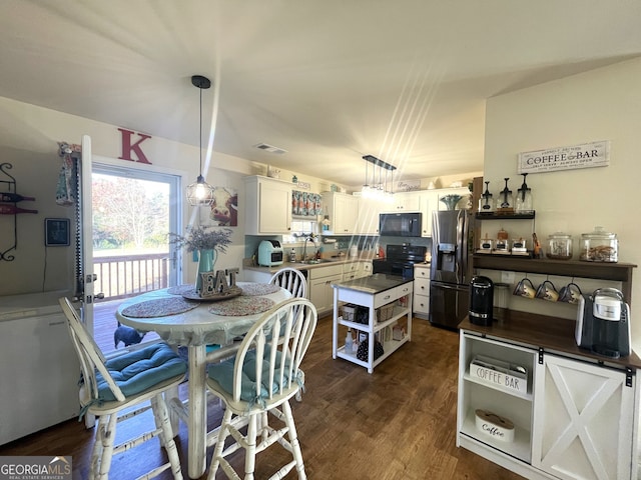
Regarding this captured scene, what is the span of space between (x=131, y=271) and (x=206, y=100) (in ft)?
9.24

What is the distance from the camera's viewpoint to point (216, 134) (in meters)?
2.82

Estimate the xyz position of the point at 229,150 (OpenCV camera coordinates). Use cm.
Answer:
(-120, -118, 337)

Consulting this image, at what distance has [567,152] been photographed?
171 centimetres

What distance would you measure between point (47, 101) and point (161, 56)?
138 centimetres

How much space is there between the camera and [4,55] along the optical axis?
1.53 metres

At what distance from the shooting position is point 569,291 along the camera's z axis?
1.63 metres

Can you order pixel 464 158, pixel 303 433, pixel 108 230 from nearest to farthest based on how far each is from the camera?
1. pixel 303 433
2. pixel 108 230
3. pixel 464 158

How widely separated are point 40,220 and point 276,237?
8.87ft

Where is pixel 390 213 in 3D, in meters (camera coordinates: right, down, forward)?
(1.35, -0.51, 4.93)

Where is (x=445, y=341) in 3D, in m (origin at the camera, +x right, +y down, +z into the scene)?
(1.62, 1.32, 3.32)

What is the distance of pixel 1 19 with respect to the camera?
4.17ft

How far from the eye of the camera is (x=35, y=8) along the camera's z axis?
121 centimetres

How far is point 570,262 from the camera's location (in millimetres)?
1548

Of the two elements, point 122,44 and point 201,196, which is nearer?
point 122,44

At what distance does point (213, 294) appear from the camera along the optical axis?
1786 millimetres

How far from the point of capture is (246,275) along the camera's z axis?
3.81 metres

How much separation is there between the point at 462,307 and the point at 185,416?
136 inches

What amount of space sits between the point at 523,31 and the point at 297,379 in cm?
221

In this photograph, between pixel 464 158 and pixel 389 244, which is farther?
pixel 389 244

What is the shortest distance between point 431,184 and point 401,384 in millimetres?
3383

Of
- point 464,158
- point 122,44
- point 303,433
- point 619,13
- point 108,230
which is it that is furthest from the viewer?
point 464,158

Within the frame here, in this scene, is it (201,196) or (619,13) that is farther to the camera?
(201,196)
